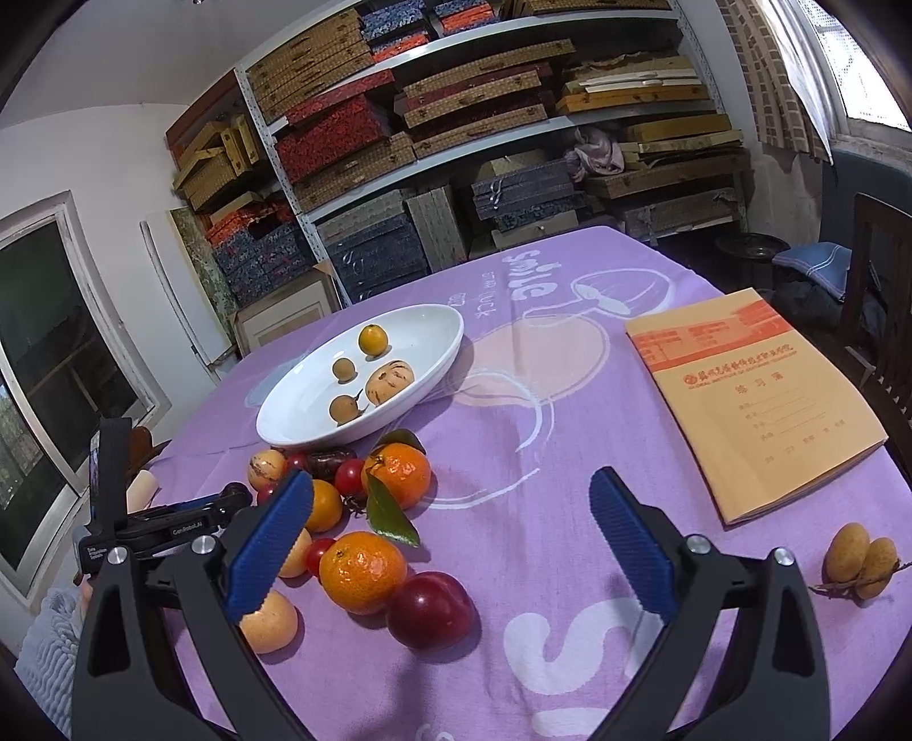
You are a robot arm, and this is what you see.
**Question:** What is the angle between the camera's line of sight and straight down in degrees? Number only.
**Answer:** 61

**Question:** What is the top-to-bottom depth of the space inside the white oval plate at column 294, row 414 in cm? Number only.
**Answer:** 3

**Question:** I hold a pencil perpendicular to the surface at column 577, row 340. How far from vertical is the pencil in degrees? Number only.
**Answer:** 0

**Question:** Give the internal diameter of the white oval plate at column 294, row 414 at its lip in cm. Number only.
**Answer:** 24

